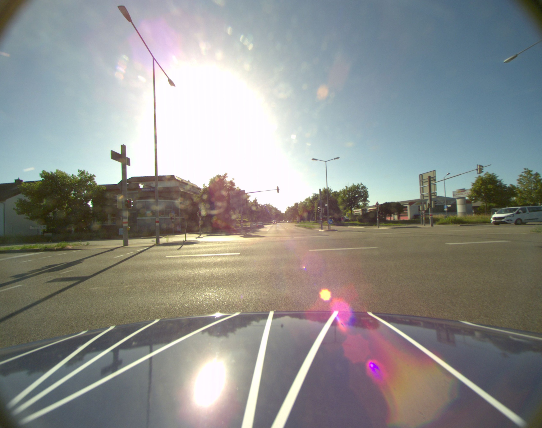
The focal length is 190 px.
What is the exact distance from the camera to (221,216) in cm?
4052

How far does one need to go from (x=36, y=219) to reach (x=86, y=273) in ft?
116

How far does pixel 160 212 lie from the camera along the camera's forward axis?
35.9 metres

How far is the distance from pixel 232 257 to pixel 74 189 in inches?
1446

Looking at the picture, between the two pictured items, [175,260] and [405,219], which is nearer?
[175,260]

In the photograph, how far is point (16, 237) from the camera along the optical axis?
23.0m

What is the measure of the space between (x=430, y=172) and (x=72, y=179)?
52.5 m

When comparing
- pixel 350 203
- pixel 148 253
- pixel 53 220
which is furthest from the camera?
pixel 350 203

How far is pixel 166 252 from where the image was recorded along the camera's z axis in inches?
376

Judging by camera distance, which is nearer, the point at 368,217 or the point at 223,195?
the point at 223,195

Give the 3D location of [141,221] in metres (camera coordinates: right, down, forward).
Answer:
(-23.93, 0.89, 34.80)

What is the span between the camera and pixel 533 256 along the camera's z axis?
664cm

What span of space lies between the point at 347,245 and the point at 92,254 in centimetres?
1298

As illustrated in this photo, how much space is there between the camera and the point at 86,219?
3293 cm

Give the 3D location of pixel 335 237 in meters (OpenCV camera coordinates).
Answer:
(4.94, 1.62, 14.73)

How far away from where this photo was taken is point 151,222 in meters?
35.2

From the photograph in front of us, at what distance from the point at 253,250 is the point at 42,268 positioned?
317 inches

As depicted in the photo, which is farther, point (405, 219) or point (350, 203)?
point (350, 203)

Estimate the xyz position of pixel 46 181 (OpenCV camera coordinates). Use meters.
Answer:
(-34.65, -5.28, 29.22)

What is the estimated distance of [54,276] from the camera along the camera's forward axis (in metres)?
5.97

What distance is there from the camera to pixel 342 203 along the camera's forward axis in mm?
51604

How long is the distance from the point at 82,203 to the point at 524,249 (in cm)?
4485

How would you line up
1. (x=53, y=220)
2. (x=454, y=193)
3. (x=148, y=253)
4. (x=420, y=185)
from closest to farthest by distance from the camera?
(x=148, y=253)
(x=420, y=185)
(x=53, y=220)
(x=454, y=193)
